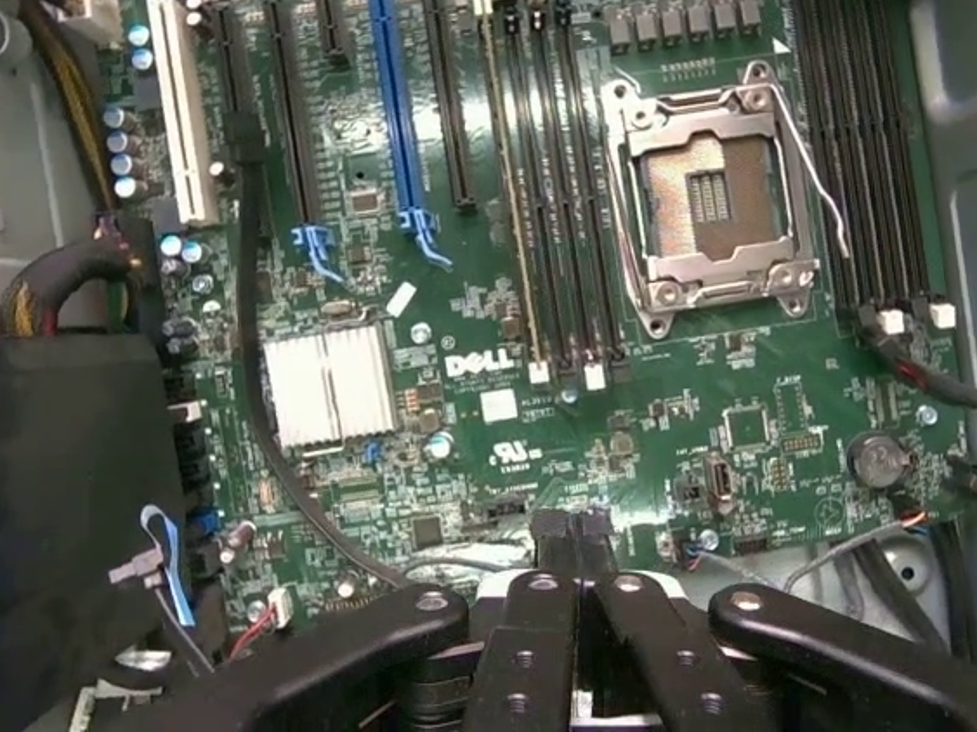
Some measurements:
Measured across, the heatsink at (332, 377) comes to 5 centimeters.
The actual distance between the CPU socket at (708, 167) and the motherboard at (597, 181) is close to 4 centimeters.
